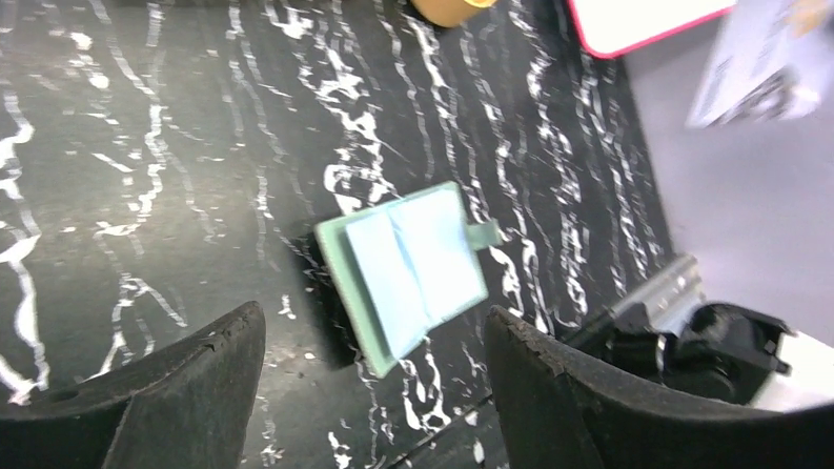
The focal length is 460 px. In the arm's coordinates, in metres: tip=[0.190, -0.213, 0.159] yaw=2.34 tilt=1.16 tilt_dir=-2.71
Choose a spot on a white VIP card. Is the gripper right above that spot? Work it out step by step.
White VIP card: at (770, 70)
Spot straight below the gripper: (223, 320)
Gap right in the picture ≈ 0.138 m
Gap up in the picture ≈ 0.098 m
Picture right, in the arm's axes = (cos(yaw), sin(yaw)) = (cos(2.34), sin(2.34)) = (-0.696, 0.718)
Picture up, in the arm's axes = (-sin(yaw), cos(yaw)) = (-0.718, -0.696)
Move = gap right * picture right + gap up * picture up = 0.138 * (-0.696, 0.718) + 0.098 * (-0.718, -0.696) = (-0.166, 0.031) m
Goal = tip + move = (0.190, -0.213) + (-0.166, 0.031) = (0.024, -0.182) m
Length of the move = sqrt((-0.166)^2 + 0.031^2) = 0.169 m
Lined up (within 0.02 m)? 0.169 >= 0.02, so no
